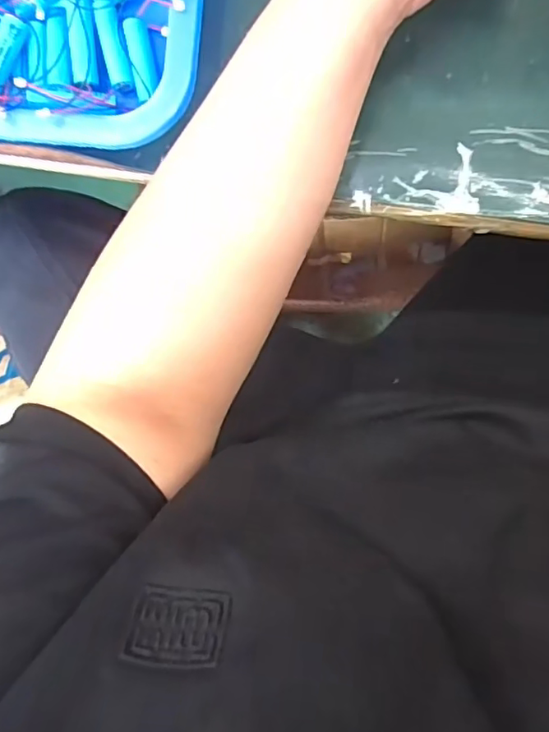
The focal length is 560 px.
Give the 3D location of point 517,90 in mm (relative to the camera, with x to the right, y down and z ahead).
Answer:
(142, -161, 314)

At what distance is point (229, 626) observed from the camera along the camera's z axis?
223 mm

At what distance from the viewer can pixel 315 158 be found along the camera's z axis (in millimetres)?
283

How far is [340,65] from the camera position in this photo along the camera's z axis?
0.259 meters

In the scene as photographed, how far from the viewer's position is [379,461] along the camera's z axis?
0.341 m

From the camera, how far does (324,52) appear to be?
9.91 inches

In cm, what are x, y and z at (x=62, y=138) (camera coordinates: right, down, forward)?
(-12.2, -13.2, 32.8)

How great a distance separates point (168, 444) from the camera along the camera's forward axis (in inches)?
12.14

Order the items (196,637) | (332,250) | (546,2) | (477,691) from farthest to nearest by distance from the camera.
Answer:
(332,250), (546,2), (196,637), (477,691)

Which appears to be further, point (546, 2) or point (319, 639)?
point (546, 2)

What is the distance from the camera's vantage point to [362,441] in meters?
0.356

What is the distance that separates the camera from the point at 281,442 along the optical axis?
33.8cm

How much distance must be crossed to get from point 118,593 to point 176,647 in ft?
0.105

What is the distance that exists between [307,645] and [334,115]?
241mm

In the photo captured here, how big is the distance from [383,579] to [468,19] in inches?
12.37

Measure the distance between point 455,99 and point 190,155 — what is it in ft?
0.527

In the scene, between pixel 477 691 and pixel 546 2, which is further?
pixel 546 2

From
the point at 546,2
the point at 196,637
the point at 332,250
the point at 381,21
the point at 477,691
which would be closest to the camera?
the point at 477,691

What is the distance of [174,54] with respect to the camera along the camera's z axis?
0.308m

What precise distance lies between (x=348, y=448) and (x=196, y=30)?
0.843 ft

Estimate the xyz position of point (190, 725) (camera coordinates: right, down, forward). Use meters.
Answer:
(-0.027, 0.119, 0.188)

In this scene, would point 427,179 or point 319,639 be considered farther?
point 427,179

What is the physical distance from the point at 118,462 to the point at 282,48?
0.727 ft
